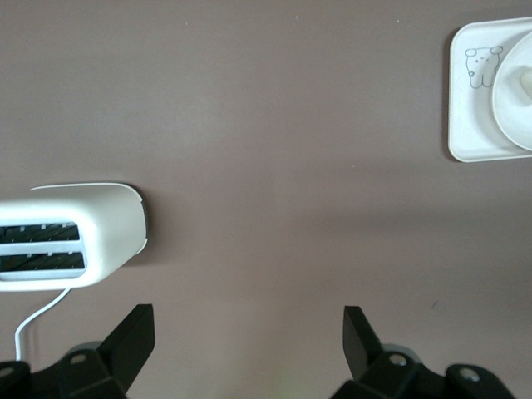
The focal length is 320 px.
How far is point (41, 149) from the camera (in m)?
0.568
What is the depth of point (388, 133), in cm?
55.5
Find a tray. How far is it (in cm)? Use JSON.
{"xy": [470, 125], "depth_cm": 54.8}
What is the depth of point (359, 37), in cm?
52.6
